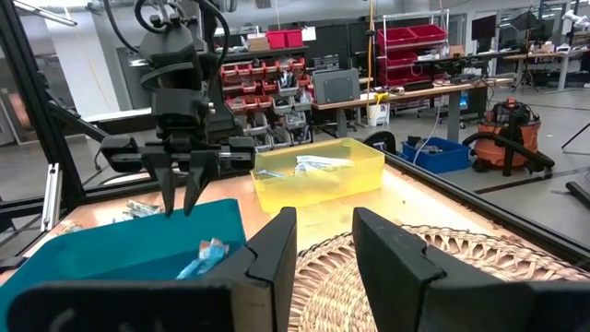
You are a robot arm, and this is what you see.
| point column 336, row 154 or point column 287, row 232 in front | point column 287, row 232 |
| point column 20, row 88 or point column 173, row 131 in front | point column 173, row 131 |
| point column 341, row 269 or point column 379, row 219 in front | point column 379, row 219 |
